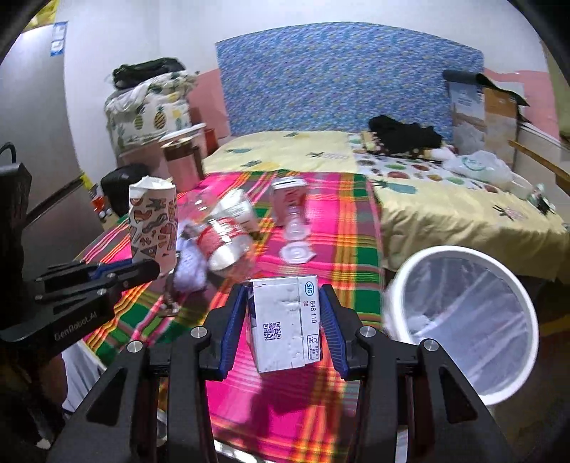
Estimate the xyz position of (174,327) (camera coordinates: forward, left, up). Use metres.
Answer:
(0.210, 0.116, -0.102)

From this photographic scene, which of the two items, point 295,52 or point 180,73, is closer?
point 180,73

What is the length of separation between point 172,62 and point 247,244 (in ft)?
4.628

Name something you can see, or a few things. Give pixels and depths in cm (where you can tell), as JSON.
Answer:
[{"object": "small white drink carton", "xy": [287, 321], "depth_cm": 10.4}, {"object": "white-rimmed trash bin", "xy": [467, 321]}, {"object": "plastic bottle", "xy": [221, 235], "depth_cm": 23.3}, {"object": "bed", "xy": [445, 199], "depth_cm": 54.0}]

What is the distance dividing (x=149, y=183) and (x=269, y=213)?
10.20 inches

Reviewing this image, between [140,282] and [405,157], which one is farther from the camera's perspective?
[405,157]

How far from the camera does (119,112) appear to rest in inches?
33.05

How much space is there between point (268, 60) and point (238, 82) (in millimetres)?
286

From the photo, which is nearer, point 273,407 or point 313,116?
point 273,407

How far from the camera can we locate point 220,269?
22.9cm

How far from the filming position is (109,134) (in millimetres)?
1028

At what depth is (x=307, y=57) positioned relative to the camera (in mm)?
1074

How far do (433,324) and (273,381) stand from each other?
0.322 meters

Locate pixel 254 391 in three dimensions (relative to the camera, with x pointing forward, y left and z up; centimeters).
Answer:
(15.1, 2.1, -13.2)

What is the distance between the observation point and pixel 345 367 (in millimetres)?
63

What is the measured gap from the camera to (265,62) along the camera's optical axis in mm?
1160

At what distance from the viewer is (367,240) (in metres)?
0.306

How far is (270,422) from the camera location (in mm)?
127
